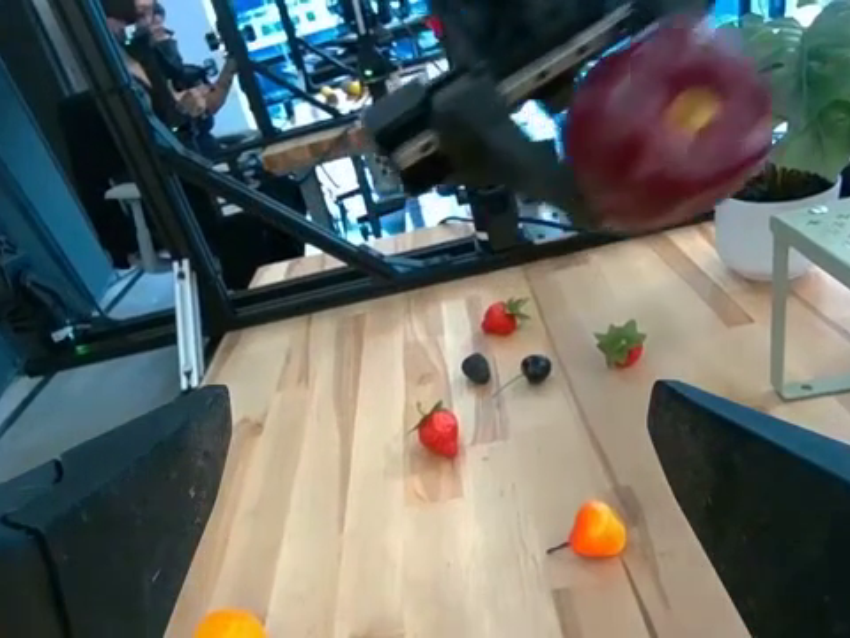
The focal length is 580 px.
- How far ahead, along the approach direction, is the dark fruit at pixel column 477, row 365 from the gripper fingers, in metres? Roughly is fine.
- 0.36 m more.
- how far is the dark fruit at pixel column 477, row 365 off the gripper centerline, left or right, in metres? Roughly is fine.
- About 0.06 m to the right.
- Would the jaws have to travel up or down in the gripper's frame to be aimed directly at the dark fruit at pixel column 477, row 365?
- You'd move down.
